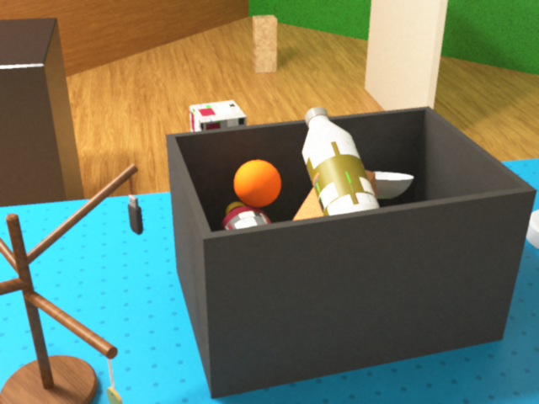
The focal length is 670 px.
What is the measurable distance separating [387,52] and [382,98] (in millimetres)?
250

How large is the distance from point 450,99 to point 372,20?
1.975 ft

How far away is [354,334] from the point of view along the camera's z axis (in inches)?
31.03

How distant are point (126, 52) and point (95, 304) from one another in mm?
3549

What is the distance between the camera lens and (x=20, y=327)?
882 millimetres

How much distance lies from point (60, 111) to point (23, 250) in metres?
1.52

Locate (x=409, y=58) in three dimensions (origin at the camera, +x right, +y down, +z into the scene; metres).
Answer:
(0.648, -0.663, 3.114)

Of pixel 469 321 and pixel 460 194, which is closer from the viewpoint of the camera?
pixel 469 321

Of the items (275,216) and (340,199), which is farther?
(275,216)

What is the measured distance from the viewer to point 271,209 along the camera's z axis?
0.97 meters

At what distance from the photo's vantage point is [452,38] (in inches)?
165.99

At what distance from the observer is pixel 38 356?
744mm

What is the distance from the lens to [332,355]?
795 mm

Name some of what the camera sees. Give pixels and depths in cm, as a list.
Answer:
- bottle (335,167): 77.8 cm

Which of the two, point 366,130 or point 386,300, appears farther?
point 366,130

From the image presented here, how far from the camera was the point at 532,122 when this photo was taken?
11.084 ft

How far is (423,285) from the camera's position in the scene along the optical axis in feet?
2.56

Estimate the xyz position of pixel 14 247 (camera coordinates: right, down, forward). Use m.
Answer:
(-0.254, 0.045, 0.672)
